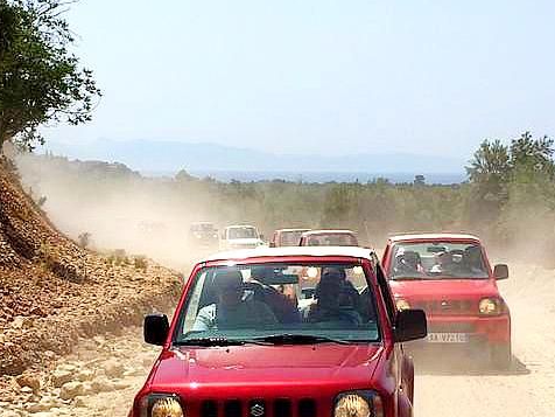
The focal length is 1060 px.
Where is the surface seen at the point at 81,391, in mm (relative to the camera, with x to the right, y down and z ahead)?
(-2184, 2035, 11756)

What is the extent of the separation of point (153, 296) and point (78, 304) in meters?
3.98

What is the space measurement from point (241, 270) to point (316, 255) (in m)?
0.55

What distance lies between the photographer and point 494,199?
191 ft

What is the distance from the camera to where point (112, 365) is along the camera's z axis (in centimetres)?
1323

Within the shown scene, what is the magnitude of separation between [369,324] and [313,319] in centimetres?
39

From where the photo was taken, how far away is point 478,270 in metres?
14.9

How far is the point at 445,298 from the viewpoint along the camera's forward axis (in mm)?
13847

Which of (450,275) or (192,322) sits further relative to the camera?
(450,275)

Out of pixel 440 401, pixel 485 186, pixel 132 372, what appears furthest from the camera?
pixel 485 186

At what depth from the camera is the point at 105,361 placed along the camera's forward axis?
1394 cm

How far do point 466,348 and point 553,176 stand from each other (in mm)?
39504

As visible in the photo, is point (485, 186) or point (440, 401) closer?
point (440, 401)

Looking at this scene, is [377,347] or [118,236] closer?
[377,347]

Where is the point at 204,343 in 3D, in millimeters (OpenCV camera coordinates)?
(-479, 889, 6967)

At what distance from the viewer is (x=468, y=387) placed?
1242 centimetres

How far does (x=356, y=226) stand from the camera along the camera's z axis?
7563 cm

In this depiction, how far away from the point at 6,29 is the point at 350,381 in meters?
17.8

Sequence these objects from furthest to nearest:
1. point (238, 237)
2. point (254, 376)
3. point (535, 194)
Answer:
point (535, 194) → point (238, 237) → point (254, 376)

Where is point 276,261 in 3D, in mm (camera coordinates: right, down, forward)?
(-4, 371, 7513)

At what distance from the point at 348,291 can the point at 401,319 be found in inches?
17.9

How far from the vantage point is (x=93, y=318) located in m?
15.9

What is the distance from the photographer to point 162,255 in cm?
4223
